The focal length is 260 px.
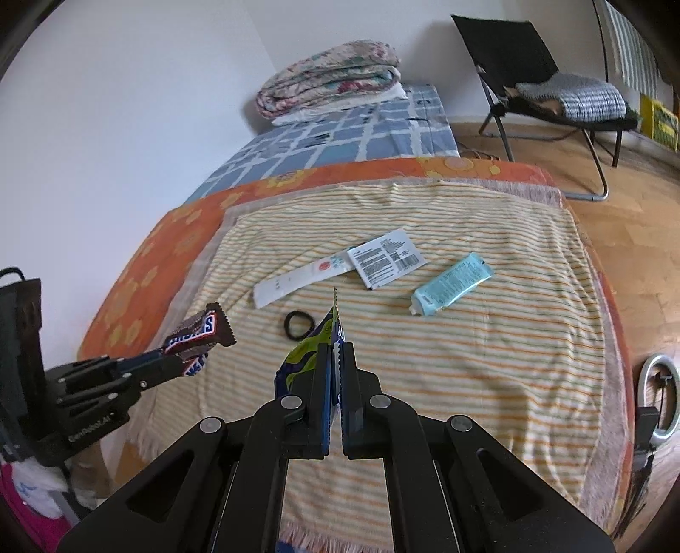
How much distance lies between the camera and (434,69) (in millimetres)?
1091

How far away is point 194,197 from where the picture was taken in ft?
2.84

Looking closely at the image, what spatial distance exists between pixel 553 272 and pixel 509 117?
1.65m

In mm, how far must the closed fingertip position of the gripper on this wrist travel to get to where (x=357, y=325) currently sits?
142

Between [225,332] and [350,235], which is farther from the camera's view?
[350,235]

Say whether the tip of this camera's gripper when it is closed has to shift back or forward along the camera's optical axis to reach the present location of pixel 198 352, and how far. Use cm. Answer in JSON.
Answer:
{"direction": "forward", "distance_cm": 4.6}

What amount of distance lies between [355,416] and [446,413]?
0.531 feet

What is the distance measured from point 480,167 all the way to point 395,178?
0.620ft

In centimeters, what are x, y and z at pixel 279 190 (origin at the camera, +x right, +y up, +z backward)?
(-12.5, 20.5, -55.3)

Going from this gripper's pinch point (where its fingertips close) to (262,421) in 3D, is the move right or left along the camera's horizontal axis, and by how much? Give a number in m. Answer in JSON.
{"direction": "left", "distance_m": 0.023}

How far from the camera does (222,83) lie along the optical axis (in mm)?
952

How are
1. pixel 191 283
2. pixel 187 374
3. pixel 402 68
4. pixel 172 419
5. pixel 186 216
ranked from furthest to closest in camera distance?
pixel 402 68, pixel 186 216, pixel 191 283, pixel 172 419, pixel 187 374

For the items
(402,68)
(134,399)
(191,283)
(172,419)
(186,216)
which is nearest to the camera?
(134,399)

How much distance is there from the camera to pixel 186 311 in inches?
14.73

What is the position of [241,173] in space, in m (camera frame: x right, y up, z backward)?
(-0.332, 0.386, -0.827)

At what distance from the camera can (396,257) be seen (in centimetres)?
30.3

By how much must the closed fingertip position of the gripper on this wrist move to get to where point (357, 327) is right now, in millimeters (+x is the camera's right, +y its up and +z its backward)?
(22, -10, -139)

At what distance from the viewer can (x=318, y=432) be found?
0.224 feet

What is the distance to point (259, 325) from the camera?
1.006 feet

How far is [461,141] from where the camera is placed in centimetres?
116.7

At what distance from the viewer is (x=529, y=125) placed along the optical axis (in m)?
1.10

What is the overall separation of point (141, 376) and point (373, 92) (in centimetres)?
129.4

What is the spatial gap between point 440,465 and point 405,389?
16.2 centimetres

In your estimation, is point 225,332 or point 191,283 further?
point 191,283

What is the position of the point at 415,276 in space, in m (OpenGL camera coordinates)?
(0.091, 0.007, -0.286)

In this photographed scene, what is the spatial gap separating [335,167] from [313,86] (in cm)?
79.9

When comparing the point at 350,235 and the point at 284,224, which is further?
the point at 284,224
